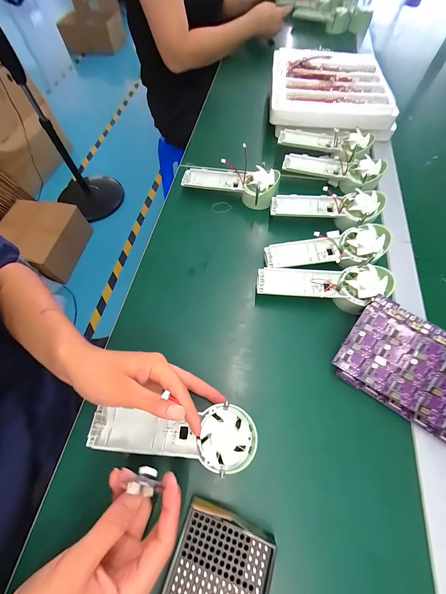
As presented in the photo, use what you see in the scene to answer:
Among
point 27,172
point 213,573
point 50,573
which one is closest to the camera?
point 50,573

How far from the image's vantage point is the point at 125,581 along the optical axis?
0.18m

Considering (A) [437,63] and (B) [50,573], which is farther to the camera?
(A) [437,63]

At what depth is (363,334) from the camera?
289 millimetres

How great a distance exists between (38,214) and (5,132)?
0.45 meters

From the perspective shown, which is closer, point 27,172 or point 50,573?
point 50,573

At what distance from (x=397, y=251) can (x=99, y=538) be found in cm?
96.7

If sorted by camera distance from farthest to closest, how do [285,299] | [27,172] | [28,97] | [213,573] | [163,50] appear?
[27,172]
[28,97]
[163,50]
[285,299]
[213,573]

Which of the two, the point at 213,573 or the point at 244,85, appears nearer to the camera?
the point at 213,573

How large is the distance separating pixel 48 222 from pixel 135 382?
1.41 m

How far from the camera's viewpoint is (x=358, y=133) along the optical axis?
0.47m

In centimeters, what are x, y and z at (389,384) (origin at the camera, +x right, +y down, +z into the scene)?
(19.1, 10.0, 28.0)

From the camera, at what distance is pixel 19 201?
1.26 metres

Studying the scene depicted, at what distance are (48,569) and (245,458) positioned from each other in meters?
0.17

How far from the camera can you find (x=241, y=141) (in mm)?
973

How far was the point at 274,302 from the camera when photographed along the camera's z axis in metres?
0.36

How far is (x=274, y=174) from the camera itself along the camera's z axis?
444mm

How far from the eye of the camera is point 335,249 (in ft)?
1.25

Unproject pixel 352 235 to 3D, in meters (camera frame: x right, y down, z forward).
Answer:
(0.200, -0.095, 0.378)

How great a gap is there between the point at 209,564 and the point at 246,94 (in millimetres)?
1063

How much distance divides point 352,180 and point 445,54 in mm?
1350

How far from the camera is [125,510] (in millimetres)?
203

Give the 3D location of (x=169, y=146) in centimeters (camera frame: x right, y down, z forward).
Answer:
(-23.1, -64.7, 104.7)
